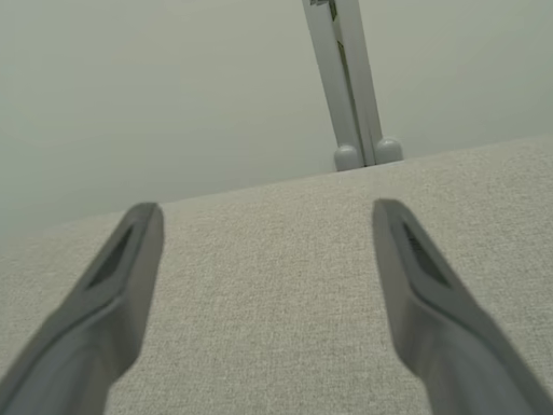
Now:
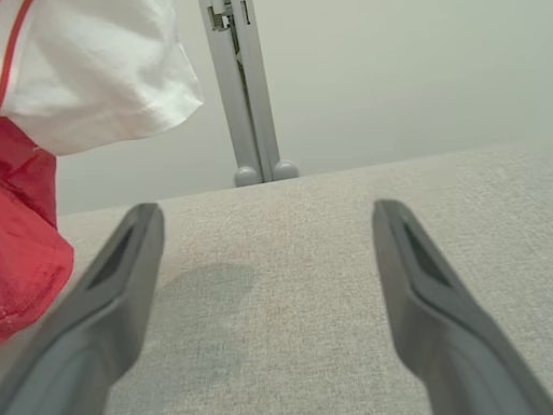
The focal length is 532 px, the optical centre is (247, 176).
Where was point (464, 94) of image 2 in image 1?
out of view
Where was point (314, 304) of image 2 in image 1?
hidden
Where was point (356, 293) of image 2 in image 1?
[503, 293]
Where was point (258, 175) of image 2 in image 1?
[358, 153]
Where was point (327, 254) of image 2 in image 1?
[463, 248]
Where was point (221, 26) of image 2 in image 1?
out of view
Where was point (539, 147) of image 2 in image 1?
out of view
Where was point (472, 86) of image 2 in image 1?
out of view
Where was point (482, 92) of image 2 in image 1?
out of view
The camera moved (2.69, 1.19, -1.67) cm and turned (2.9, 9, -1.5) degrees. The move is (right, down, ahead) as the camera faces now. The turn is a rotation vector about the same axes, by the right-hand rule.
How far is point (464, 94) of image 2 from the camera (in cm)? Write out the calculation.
In image 1: out of view, so can't triangulate
Depth by eye ~ 80.3 cm
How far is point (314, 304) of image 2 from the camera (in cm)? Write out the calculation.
In image 1: hidden, so can't triangulate
Depth by eye ~ 33.2 cm
